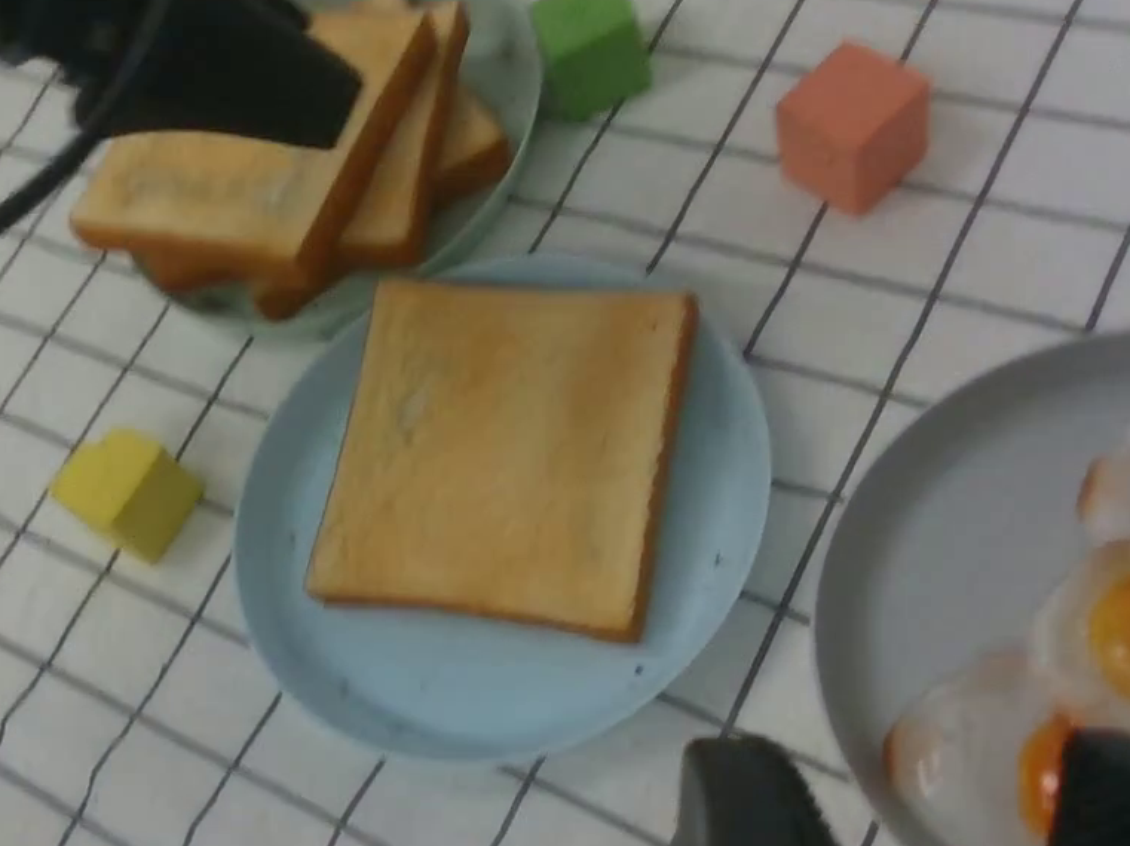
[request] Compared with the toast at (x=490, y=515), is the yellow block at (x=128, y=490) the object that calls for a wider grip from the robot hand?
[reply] no
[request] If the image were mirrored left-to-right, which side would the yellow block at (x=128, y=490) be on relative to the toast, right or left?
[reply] right
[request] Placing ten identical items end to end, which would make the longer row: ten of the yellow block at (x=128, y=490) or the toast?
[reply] the toast
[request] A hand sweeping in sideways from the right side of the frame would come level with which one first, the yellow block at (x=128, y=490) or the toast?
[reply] the toast
